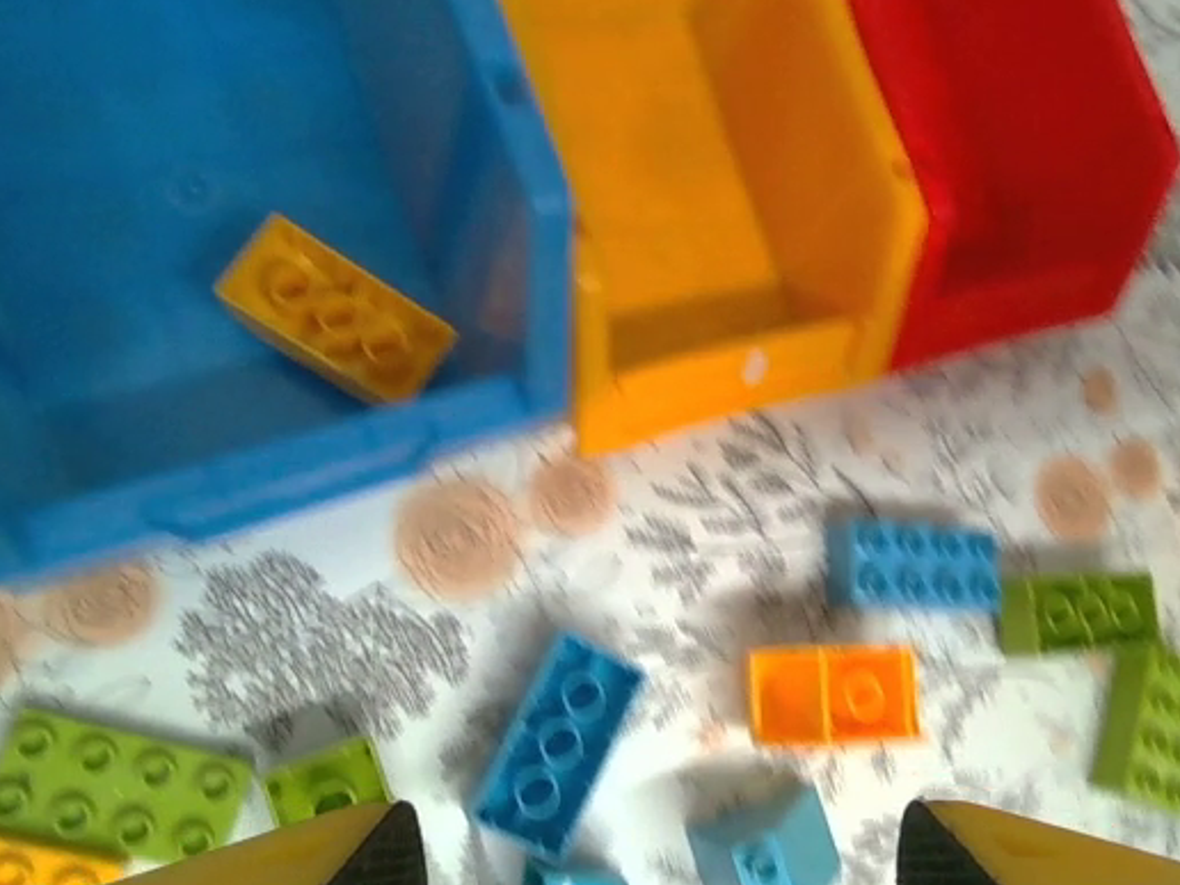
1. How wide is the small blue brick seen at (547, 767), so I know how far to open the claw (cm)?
3.1
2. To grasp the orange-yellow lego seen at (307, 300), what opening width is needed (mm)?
35
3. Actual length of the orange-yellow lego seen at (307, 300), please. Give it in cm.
6.7
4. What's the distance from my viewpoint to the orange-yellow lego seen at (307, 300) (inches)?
10.6
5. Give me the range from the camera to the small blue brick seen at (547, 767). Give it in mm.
277
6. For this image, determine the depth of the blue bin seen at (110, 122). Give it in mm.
280
